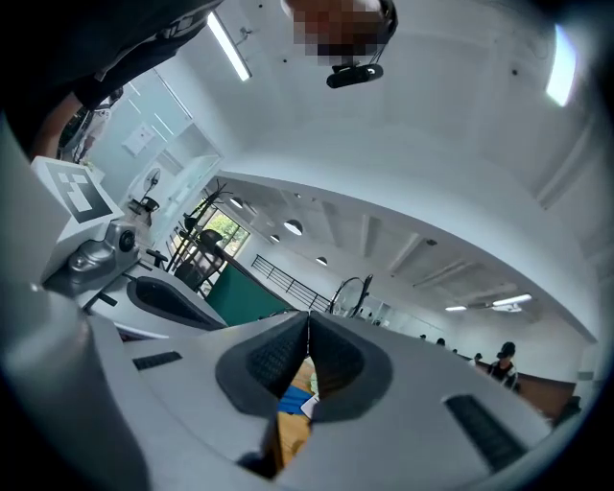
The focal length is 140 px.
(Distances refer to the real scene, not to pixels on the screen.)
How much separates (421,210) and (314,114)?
2442 mm

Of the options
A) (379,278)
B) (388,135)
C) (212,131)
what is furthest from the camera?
(379,278)

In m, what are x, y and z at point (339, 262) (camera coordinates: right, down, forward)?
(1.511, 0.970, 6.845)

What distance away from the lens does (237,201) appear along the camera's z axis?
16.301 feet

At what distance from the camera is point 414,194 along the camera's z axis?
1143 mm

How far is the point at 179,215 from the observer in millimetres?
2312

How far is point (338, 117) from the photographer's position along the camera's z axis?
1.96 m

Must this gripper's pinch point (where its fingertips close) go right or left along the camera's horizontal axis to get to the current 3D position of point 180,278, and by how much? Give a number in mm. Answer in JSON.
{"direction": "left", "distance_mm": 1184}

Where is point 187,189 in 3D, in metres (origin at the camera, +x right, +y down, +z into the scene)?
(-2.543, -1.119, 2.421)

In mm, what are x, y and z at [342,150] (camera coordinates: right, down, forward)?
(459, -1246, 1725)

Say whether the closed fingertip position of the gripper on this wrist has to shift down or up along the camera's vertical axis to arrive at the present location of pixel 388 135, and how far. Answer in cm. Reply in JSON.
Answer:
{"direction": "up", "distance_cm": 157.0}

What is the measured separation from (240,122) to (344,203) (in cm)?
300.4

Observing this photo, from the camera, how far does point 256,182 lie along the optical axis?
2286 mm

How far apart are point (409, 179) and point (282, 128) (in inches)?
107.08

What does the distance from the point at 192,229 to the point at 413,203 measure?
2529 millimetres

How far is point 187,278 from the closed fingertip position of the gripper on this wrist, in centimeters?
147.6

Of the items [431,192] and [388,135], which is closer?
[431,192]

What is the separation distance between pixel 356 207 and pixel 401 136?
137.2 centimetres

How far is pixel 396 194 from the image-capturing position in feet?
3.94

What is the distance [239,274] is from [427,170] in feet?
7.21

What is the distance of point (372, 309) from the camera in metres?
5.89

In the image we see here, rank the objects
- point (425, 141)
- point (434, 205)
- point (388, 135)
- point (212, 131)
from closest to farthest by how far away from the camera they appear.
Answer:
1. point (434, 205)
2. point (425, 141)
3. point (388, 135)
4. point (212, 131)

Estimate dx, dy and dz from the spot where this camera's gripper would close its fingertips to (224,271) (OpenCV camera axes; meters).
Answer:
(-0.781, 0.225, 1.122)

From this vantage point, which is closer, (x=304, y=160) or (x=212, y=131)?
(x=304, y=160)

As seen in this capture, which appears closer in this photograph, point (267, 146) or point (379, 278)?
point (267, 146)

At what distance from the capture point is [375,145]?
159.4cm

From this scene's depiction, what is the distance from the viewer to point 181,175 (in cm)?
280.2
